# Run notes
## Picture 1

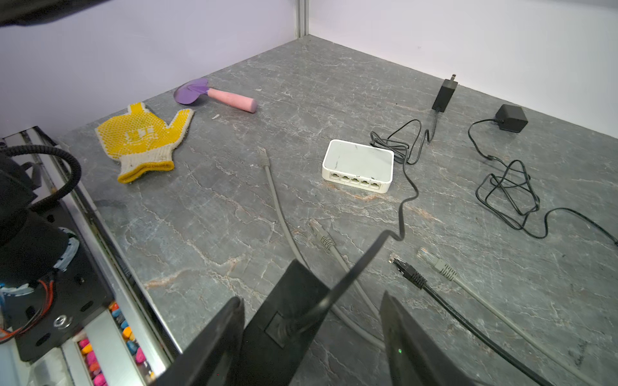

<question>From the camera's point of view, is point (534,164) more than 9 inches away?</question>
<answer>yep</answer>
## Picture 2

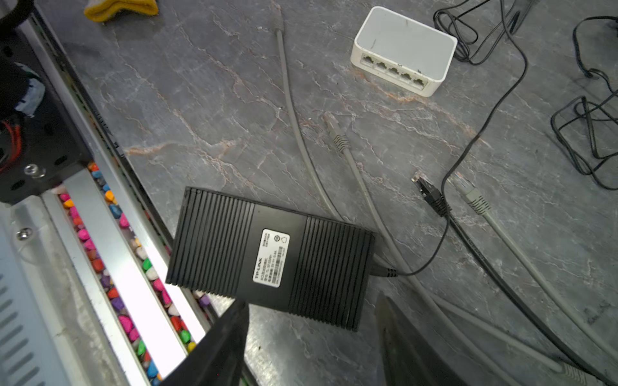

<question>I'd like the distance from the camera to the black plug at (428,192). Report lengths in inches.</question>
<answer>8.0 inches</answer>
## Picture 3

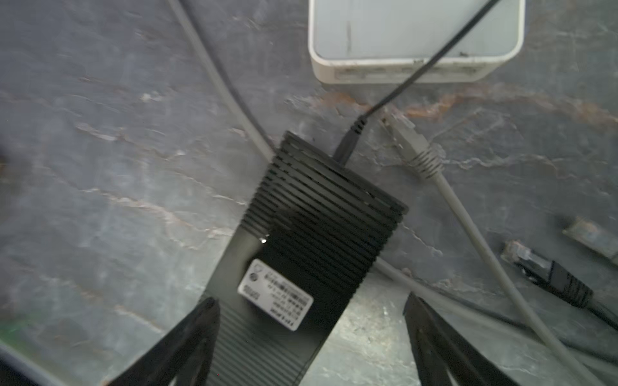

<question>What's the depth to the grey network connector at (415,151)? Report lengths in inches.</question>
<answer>5.0 inches</answer>
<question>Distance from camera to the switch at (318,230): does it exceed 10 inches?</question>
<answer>nope</answer>
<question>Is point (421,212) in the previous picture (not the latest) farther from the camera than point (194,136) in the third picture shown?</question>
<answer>yep</answer>
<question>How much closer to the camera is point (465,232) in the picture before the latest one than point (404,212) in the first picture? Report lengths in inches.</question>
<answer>4.4 inches</answer>
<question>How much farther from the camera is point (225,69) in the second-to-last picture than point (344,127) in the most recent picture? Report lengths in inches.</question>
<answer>4.3 inches</answer>
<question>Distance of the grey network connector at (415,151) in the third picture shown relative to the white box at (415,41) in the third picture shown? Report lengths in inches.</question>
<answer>2.1 inches</answer>
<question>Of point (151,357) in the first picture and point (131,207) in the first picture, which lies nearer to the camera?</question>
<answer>point (151,357) in the first picture</answer>
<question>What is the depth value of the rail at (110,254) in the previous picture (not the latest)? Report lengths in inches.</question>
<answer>7.3 inches</answer>
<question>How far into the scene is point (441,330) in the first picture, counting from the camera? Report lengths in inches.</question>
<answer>8.6 inches</answer>
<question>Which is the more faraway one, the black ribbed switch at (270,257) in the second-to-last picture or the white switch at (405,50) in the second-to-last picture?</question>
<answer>the white switch</answer>
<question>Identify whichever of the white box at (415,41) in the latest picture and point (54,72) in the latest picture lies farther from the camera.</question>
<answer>point (54,72) in the latest picture</answer>
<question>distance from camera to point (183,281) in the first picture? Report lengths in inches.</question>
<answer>9.6 inches</answer>
